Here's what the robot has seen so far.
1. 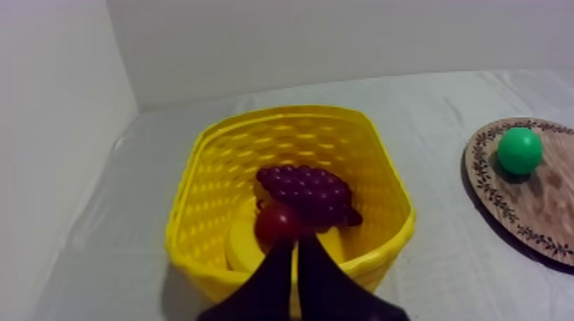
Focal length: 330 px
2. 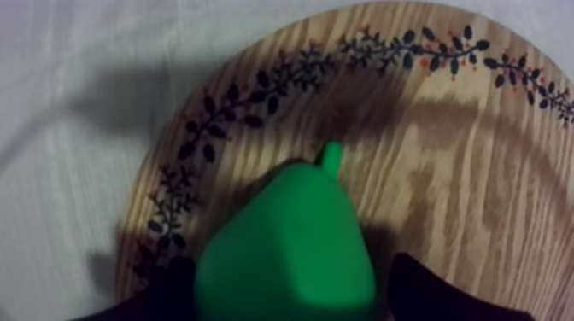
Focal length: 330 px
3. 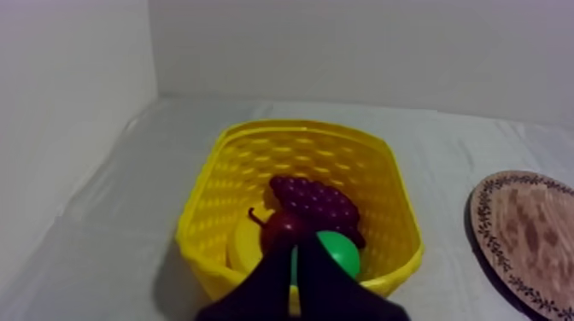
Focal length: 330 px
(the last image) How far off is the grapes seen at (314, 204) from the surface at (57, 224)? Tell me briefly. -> Roughly 35.8 cm in a straight line.
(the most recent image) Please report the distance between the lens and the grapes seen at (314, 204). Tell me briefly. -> That's 35.2 cm.
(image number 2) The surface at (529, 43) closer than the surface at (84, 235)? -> Yes
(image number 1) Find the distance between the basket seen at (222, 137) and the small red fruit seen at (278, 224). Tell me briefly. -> My estimate is 11.6 cm.
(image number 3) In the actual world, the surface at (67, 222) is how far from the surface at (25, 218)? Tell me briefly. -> Just about 7.1 cm.
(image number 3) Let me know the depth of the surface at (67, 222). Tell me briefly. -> About 38.7 cm.
